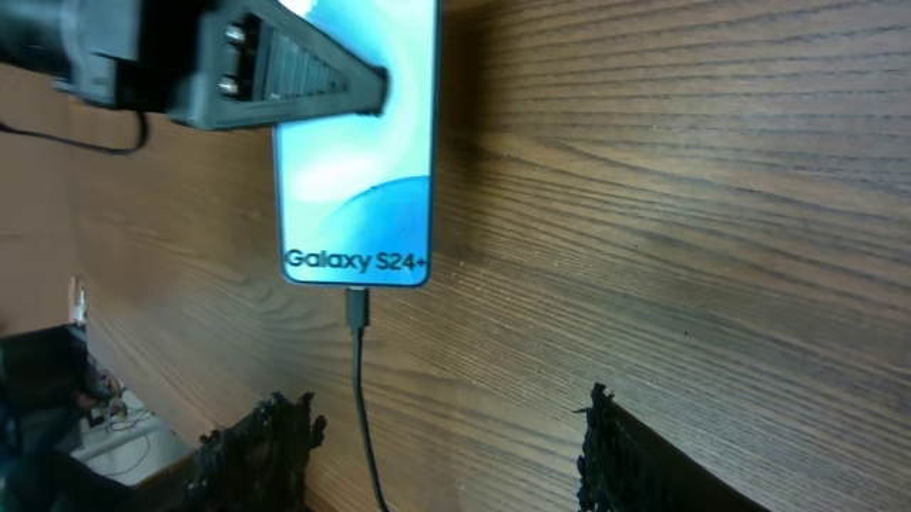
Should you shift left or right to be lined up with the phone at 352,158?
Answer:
left
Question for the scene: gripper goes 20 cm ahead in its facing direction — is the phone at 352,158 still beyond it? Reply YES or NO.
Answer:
NO
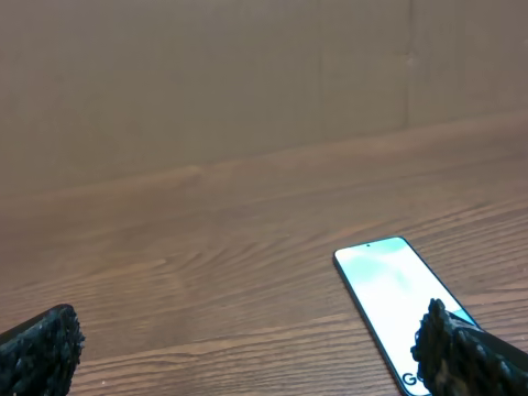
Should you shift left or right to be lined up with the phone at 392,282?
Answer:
right
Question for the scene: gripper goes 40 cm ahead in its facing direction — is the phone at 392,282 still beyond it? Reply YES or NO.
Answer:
NO
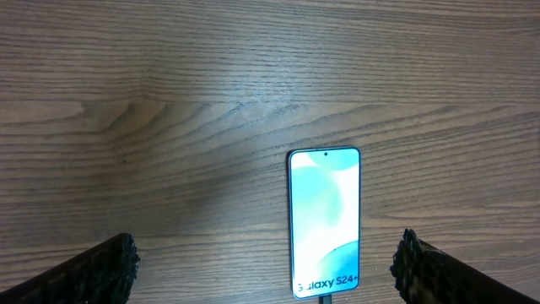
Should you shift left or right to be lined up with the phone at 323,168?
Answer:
right
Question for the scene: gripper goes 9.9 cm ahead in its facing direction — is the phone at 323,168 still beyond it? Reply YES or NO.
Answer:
YES
